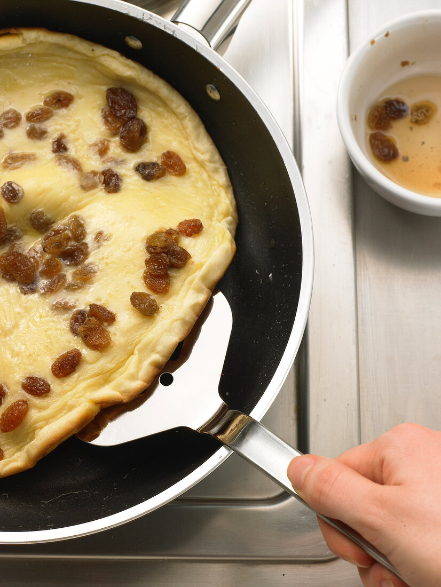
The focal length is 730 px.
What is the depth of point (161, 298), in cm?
46.9
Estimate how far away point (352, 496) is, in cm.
35.8
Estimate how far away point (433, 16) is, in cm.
50.7
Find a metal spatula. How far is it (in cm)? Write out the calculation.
Position in the image: (207, 411)
Edge pixels: (160, 375), (400, 577)
Span in pixels = √((400 − 160)² + (577 − 375)²) = 314 px
Real span ≈ 20.0 cm
Depth = focal length × real span ÷ span in pixels = 730 × 20.0 ÷ 314 = 46.5 cm
